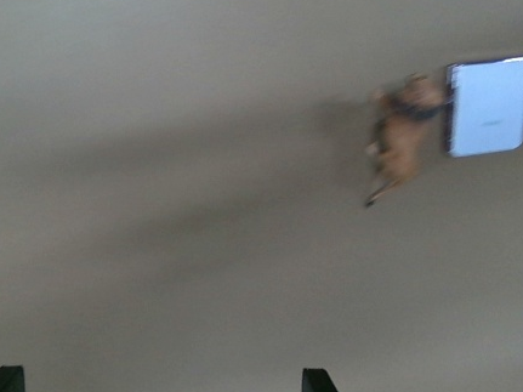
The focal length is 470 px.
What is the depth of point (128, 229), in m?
0.44
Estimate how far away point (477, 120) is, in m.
0.43
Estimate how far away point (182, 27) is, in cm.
39.4
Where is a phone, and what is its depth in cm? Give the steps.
Position in the image: (488, 92)
Edges: (487, 152), (490, 61)
Size in pixels = √((490 − 487)² + (152 − 61)²) = 91 px
True size ≈ 8.4 cm
Distance from the camera = focal length × true size / size in pixels = 470 × 8.4 / 91 = 43.4 cm
